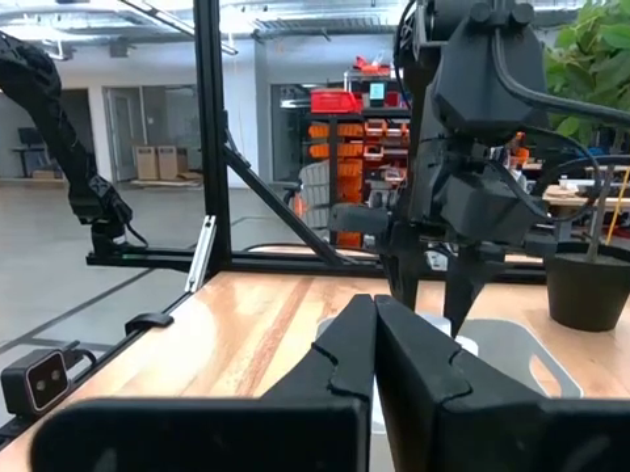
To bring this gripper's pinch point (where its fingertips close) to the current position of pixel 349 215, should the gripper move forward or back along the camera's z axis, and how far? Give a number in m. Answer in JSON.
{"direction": "forward", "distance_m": 0.203}

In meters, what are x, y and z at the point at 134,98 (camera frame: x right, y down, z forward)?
(-2.225, -1.694, 5.311)

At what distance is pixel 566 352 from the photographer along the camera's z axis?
504 mm

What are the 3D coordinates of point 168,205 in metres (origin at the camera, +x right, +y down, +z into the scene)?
(-1.476, -0.312, 4.347)

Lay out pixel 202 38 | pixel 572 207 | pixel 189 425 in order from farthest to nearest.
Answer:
pixel 572 207
pixel 202 38
pixel 189 425

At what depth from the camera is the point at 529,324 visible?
1.896 feet

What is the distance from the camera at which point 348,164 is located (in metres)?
2.816

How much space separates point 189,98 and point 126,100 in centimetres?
78.7

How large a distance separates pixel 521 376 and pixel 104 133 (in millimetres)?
5917

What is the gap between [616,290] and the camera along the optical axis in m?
0.527

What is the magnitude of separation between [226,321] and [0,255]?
4120 millimetres

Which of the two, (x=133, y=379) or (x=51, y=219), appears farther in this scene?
(x=51, y=219)

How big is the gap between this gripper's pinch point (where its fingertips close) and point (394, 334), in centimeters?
2.8

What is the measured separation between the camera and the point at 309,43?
16.787 ft

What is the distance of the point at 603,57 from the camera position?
463 millimetres

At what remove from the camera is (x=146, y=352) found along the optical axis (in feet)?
1.722

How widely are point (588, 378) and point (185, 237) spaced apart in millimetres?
2966

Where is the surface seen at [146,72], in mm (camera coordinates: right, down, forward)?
(-2055, -1994, 5242)

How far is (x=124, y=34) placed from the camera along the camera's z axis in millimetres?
5112

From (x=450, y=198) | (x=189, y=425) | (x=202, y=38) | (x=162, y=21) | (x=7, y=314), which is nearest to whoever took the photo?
(x=189, y=425)

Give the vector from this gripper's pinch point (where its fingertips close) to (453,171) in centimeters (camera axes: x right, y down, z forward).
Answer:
(9.0, -6.8, 20.9)

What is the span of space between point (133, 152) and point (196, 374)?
18.164 ft

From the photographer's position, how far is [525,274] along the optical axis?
74.0cm

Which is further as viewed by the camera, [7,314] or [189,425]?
[7,314]

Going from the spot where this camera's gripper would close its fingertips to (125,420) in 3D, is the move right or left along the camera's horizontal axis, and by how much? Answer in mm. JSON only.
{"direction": "left", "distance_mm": 30}

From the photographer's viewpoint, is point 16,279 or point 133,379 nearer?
point 133,379

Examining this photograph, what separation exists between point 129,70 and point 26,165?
1.797 metres
